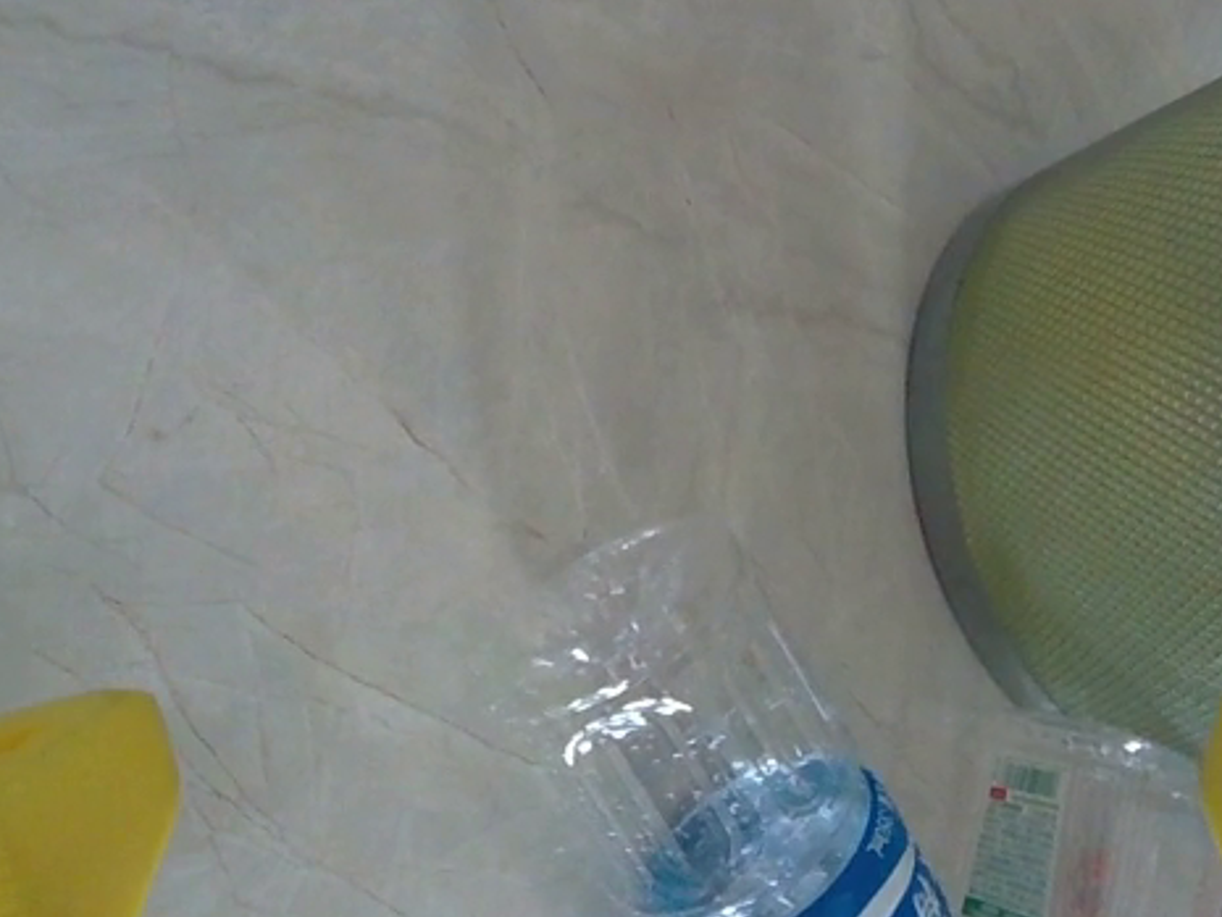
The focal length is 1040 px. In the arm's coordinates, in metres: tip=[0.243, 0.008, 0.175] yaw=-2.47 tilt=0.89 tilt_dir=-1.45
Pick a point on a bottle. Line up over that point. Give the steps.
Bottle: at (760, 860)
Going straight down, the gripper lands at: (292, 684)
Error right in the image ≈ 0.084 m
Error up in the image ≈ -0.036 m
Image right, in the arm's axes = (cos(yaw), sin(yaw)) = (cos(-2.47), sin(-2.47)) = (-0.783, -0.622)
Image up, in the arm's axes = (-sin(yaw), cos(yaw)) = (0.622, -0.783)
Move = error right × image right + error up × image up = 0.084 × (-0.783, -0.622) + (-0.036) × (0.622, -0.783) = (-0.088, -0.024) m
Goal = tip + move = (0.243, 0.008) + (-0.088, -0.024) = (0.155, -0.016) m
Length of the move = √((-0.088)² + (-0.024)²) = 0.091 m
Lined up to begin with (within 0.02 m)? 0.091 ≥ 0.02, so no
